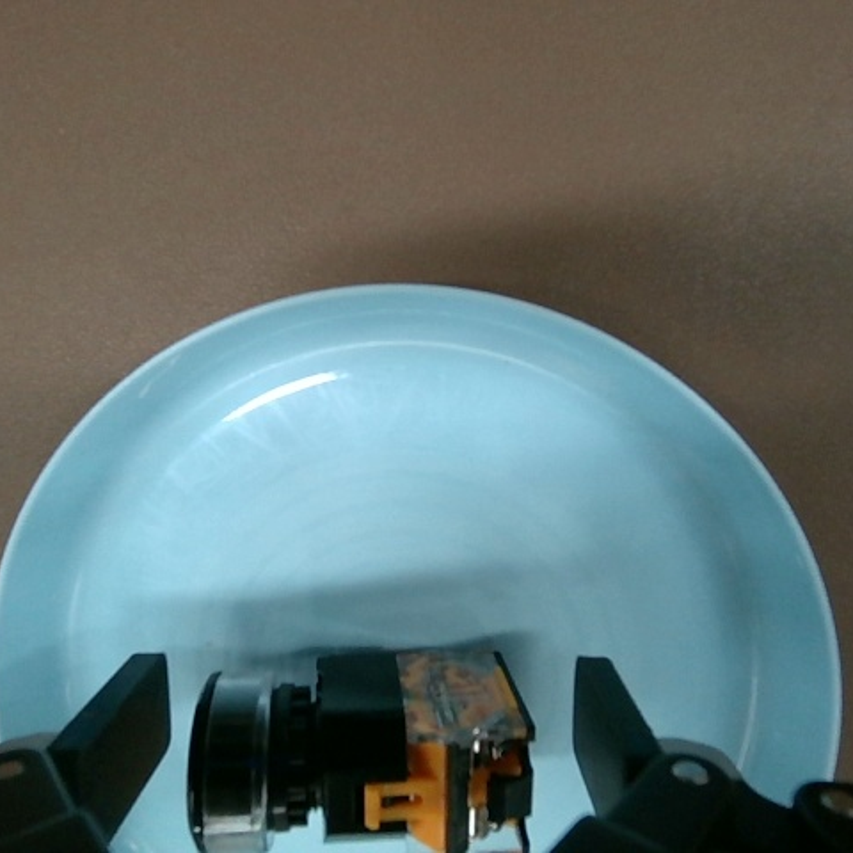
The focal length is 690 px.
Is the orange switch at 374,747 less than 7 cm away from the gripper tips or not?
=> yes
